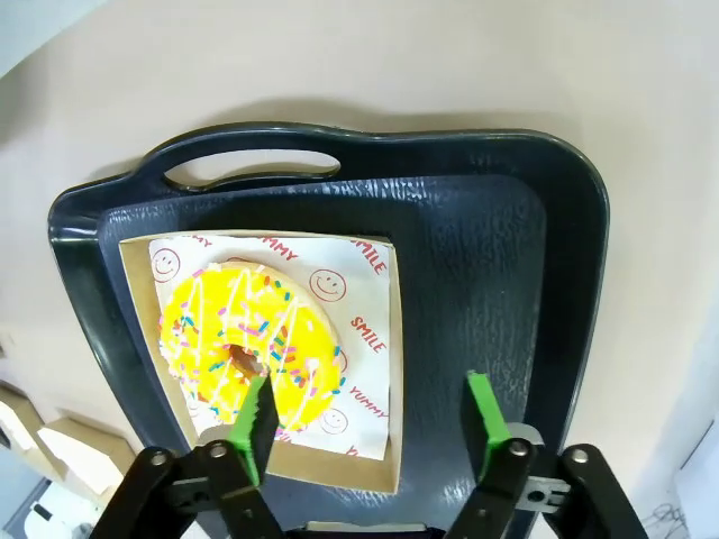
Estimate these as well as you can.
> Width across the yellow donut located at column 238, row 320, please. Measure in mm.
87 mm
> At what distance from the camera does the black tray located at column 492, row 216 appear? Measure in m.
0.161 m
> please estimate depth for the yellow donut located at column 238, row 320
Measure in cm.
16.9 cm
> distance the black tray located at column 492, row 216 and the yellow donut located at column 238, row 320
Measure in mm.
115 mm
